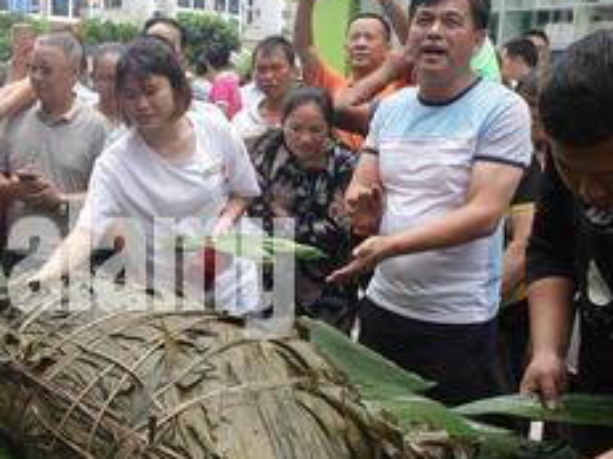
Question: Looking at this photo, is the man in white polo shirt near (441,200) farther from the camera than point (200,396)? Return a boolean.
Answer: True

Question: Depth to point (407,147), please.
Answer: 319 cm

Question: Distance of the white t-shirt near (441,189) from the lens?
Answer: 314 cm

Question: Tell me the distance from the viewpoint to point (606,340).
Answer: 234 cm

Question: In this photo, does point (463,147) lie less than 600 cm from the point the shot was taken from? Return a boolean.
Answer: True

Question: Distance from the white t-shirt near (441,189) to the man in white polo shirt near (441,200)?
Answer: 3 cm

